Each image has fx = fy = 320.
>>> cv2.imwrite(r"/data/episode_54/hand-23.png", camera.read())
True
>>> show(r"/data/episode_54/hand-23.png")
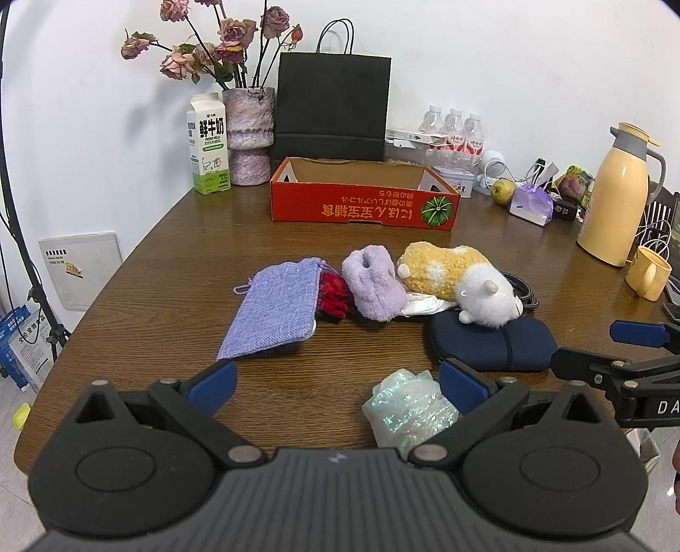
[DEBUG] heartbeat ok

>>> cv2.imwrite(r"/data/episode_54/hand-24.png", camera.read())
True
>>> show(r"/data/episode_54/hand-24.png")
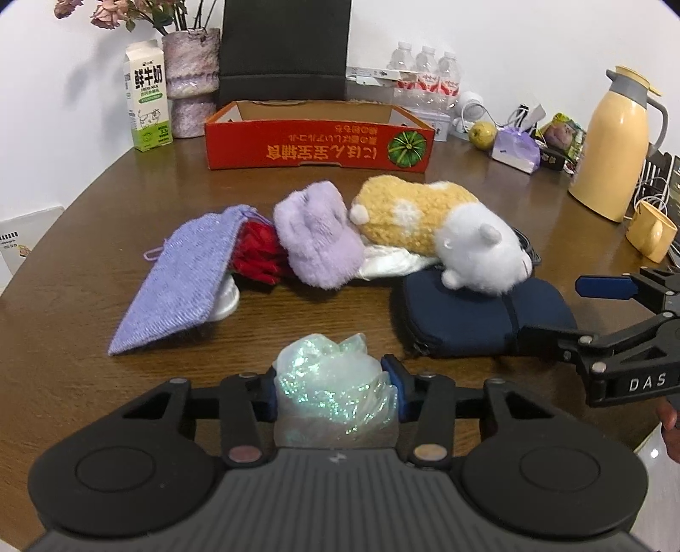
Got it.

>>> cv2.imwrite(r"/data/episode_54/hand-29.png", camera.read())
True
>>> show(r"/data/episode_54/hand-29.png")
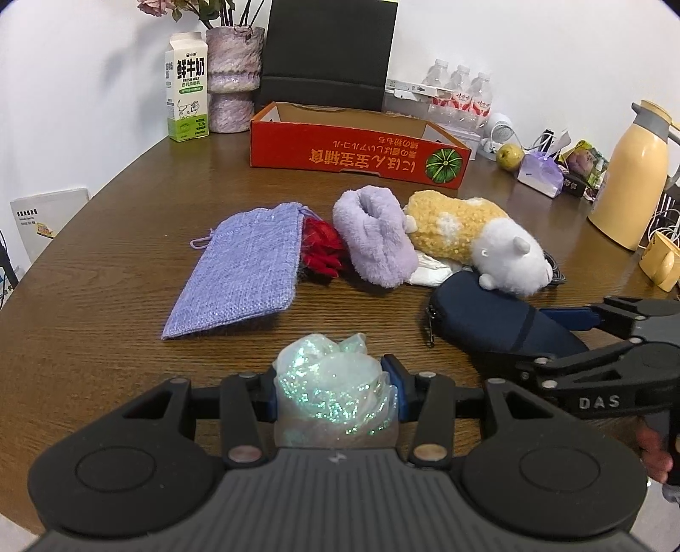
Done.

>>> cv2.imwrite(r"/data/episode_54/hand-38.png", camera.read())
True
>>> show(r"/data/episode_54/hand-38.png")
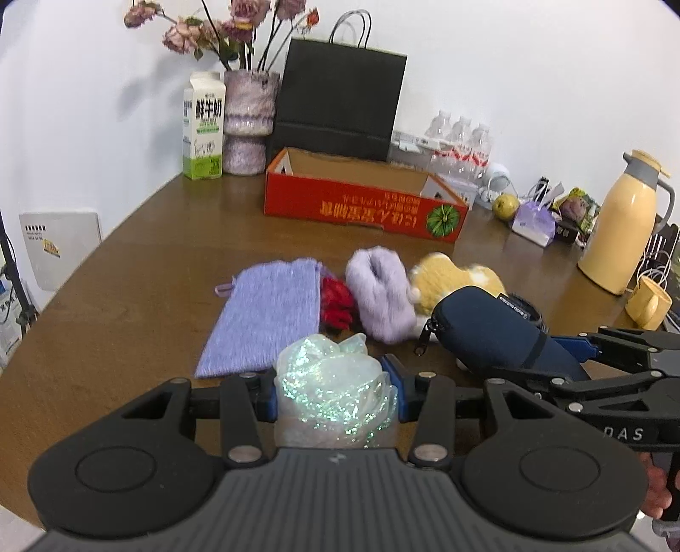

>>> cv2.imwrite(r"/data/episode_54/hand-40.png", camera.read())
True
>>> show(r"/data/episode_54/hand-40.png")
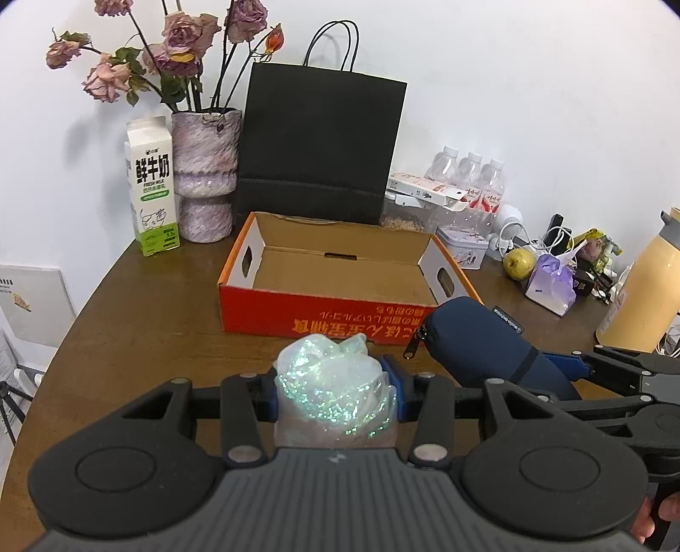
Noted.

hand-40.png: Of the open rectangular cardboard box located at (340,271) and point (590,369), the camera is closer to point (590,369).
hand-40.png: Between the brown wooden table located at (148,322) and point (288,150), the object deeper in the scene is point (288,150).
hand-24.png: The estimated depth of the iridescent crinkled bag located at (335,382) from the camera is 11.4 centimeters.
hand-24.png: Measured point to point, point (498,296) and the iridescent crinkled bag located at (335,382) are 13.9 centimeters apart.
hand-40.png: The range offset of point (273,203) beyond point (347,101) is 8.0 centimeters.
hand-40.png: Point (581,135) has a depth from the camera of 58.8 centimeters.
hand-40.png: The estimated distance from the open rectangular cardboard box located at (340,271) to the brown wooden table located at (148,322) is 31.2 centimeters.
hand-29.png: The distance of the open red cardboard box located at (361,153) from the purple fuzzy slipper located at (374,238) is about 26.7 centimeters.
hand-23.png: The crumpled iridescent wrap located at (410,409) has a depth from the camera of 18.1 centimeters.
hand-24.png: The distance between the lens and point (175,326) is 14.9 centimeters.
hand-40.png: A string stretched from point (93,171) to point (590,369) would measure 85.7 centimeters.
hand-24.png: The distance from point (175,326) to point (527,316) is 21.5 centimeters.
